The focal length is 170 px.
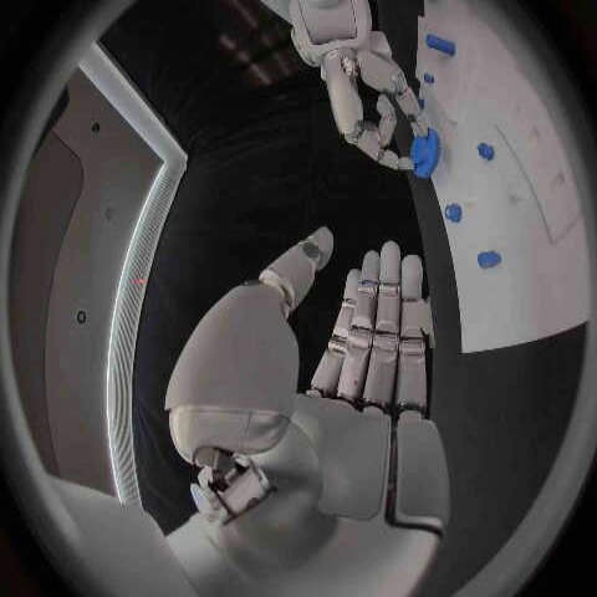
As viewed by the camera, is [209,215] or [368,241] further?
[209,215]

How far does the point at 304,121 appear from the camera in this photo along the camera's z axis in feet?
2.869

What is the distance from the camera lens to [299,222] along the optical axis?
716 millimetres

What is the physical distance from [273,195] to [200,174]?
86.9 centimetres

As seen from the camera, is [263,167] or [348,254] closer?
[348,254]

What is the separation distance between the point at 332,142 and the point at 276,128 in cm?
45.3

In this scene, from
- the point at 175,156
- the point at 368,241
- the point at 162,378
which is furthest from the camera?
the point at 175,156

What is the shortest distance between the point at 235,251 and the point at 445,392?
34.83 inches

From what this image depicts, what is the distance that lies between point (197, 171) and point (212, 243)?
83.2 cm

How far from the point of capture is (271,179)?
0.827 meters

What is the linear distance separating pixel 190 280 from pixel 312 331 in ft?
2.491

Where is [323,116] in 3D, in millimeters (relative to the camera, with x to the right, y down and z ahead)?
(142, -945, 840)

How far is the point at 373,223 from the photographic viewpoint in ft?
2.009

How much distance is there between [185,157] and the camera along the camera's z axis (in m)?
1.276

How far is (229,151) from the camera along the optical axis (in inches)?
41.20

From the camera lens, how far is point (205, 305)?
0.788 m

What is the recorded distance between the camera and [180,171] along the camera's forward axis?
125.8cm

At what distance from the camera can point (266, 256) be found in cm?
72.9

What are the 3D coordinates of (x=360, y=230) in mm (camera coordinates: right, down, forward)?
(229, -218, 624)

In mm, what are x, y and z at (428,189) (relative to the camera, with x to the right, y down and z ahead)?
(279, -195, 281)

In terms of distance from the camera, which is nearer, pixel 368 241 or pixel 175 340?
pixel 368 241

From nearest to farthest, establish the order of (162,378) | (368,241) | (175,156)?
1. (368,241)
2. (162,378)
3. (175,156)

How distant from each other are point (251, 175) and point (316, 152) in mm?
395
